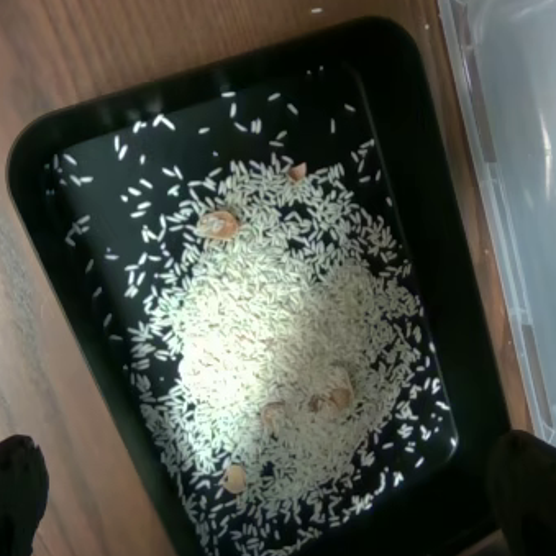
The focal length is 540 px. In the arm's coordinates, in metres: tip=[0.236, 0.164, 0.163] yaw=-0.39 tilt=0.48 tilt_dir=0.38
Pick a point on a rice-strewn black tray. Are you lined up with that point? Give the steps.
Rice-strewn black tray: at (351, 66)
Going straight down, the gripper lands at: (135, 296)
Error right in the picture ≈ 0.111 m
Error up in the picture ≈ 0.117 m
Picture right, in the arm's axes = (cos(yaw), sin(yaw)) = (cos(-0.39), sin(-0.39)) = (0.925, -0.380)
Picture up, in the arm's axes = (-sin(yaw), cos(yaw)) = (0.380, 0.925)
Move = error right × picture right + error up × picture up = 0.111 × (0.925, -0.380) + 0.117 × (0.380, 0.925) = (0.147, 0.066) m
Target = tip + move = (0.236, 0.164) + (0.147, 0.066) = (0.383, 0.230) m
Length of the move = √(0.147² + 0.066²) = 0.161 m
Lined up (within 0.02 m)? 0.161 ≥ 0.02, so no
